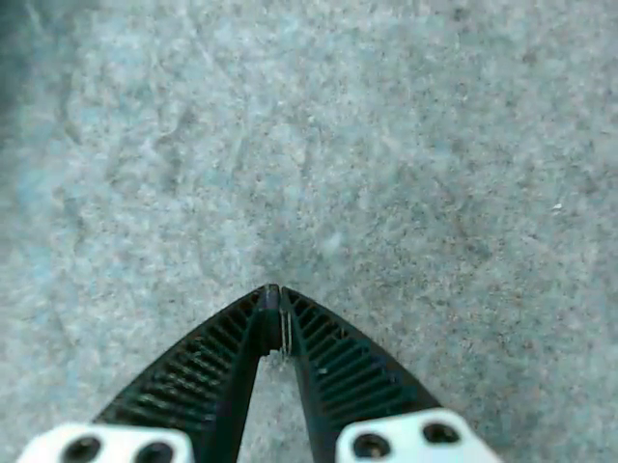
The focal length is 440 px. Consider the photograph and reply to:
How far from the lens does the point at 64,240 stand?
135 millimetres

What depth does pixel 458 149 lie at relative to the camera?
14.5 cm

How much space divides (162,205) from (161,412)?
0.234 feet

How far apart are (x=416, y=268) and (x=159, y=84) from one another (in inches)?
3.98

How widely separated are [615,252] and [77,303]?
174mm

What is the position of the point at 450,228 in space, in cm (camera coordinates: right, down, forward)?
(5.0, 0.1, 14.3)

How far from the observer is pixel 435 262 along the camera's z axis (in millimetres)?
142

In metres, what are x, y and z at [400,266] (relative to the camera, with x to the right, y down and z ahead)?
(0.033, 0.013, 0.141)

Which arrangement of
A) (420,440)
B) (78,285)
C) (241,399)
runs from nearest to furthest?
1. (420,440)
2. (241,399)
3. (78,285)

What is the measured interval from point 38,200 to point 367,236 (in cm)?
10.3

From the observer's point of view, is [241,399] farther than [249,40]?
No

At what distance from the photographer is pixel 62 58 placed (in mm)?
140

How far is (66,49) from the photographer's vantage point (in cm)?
14.0

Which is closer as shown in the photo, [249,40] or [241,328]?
[241,328]

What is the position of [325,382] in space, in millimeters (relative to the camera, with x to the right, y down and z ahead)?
(6, 32, 90)

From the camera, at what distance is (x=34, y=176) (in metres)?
0.14

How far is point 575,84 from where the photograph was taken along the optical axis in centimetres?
15.0

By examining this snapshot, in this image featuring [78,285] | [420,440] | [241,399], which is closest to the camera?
[420,440]

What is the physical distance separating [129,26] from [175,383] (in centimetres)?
11.3

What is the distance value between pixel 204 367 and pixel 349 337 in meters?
0.03

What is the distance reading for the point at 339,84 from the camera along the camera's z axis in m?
0.14

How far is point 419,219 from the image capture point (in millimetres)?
143

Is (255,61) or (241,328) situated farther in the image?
(255,61)
